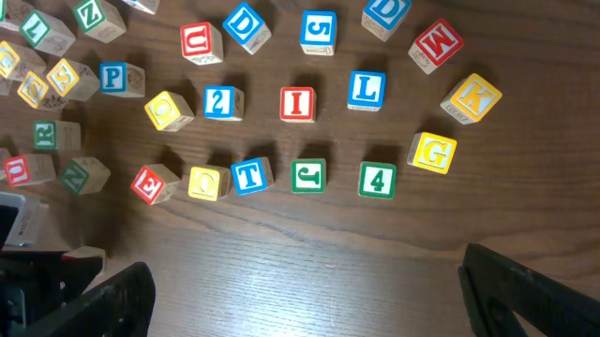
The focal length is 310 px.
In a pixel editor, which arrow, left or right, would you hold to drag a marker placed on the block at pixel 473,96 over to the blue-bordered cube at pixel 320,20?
Left.
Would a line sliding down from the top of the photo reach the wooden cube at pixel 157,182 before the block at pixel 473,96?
No.
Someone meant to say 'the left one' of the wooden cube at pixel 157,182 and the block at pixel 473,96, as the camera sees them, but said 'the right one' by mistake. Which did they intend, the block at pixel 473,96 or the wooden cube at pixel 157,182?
The wooden cube.
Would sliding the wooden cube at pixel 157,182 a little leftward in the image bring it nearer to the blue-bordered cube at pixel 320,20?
No.
